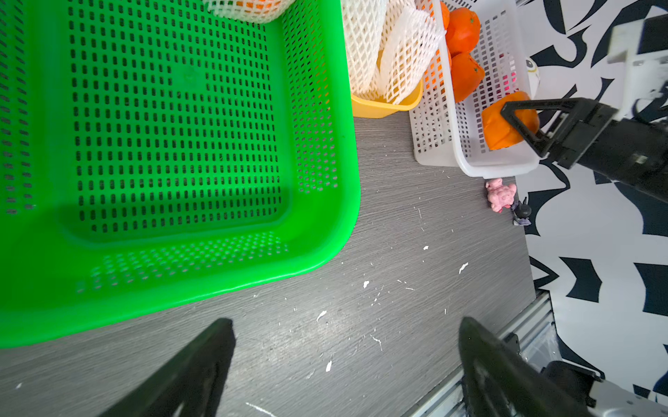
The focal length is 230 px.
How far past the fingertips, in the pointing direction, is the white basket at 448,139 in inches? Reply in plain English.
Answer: It's 10.1 in.
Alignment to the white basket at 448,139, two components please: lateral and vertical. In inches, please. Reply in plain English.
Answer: Correction is 5.8 in right and 0.5 in up.
